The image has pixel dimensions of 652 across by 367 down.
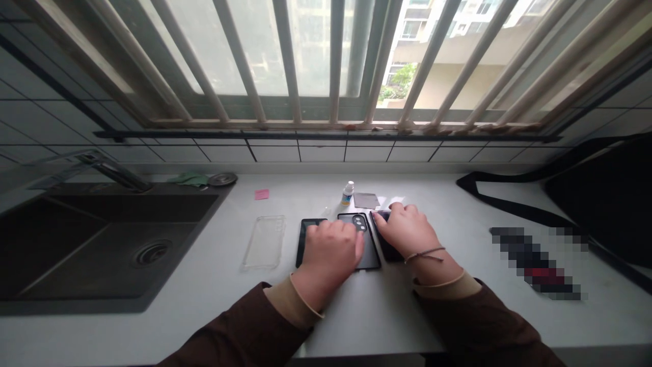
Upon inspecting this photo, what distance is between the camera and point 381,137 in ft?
1.621

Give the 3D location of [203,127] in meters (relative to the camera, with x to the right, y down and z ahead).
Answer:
(-0.355, -0.211, 0.456)

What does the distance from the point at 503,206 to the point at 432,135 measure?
1.104 ft

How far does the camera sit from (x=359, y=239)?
0.319 metres

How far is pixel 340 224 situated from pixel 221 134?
1.546 feet

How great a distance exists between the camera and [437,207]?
1.569 feet

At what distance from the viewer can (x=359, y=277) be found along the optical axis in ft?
1.036

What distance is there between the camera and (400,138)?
1.634ft

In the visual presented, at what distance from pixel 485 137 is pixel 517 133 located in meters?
0.087

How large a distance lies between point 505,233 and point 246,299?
1.785 feet

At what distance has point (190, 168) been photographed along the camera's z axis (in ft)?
1.884

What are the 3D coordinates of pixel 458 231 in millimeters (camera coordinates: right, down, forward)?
(326, 161, 416)

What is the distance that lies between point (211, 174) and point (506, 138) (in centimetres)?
97.3

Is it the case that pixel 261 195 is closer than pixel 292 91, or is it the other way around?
pixel 292 91

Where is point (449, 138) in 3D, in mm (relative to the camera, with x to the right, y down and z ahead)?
(364, -189, 502)

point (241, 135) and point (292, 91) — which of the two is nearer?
point (292, 91)

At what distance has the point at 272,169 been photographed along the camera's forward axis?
59.4 centimetres

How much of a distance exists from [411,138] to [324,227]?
440 millimetres

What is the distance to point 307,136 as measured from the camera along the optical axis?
487 mm

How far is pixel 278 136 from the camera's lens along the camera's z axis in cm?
47.4
